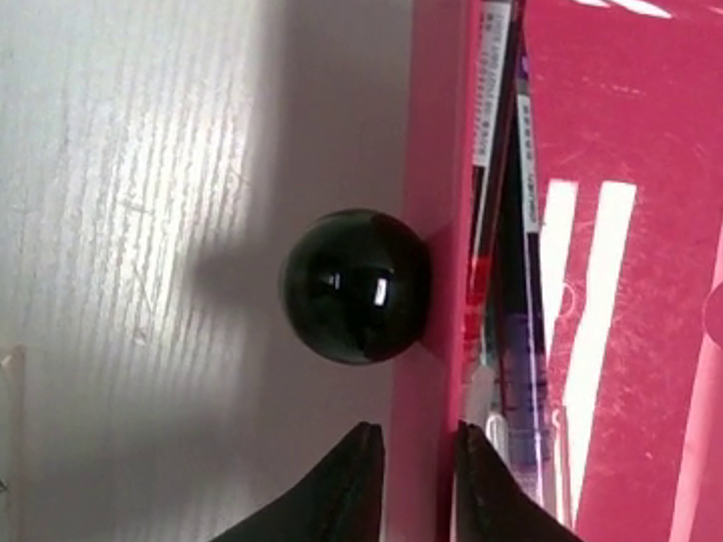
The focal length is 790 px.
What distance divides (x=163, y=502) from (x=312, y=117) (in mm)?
103

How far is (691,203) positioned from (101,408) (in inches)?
6.00

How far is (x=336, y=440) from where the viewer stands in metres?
0.209

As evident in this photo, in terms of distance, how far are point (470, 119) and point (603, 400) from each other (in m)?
0.088

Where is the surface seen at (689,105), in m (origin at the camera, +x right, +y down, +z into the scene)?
(0.082, -0.042, 0.194)

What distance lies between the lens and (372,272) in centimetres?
14.5

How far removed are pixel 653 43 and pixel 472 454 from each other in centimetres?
12.3

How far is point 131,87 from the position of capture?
0.191 m

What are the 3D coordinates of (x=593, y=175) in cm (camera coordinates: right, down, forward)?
(5.7, -2.3, 19.3)

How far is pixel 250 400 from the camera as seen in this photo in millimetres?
201

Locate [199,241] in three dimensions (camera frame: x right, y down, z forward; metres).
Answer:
(-0.038, -0.006, 0.196)

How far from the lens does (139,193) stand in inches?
7.52

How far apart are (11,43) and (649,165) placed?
148mm

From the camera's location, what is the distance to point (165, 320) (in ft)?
0.633

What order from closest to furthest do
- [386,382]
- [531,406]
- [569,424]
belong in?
[531,406], [569,424], [386,382]

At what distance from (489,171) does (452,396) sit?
4.7 cm

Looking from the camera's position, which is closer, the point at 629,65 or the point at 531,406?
the point at 531,406

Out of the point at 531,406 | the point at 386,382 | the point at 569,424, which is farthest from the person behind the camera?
the point at 386,382

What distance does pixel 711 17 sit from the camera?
0.193 meters

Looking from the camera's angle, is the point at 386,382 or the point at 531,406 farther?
the point at 386,382

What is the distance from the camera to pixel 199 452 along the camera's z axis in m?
0.196

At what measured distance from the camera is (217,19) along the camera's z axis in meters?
0.199
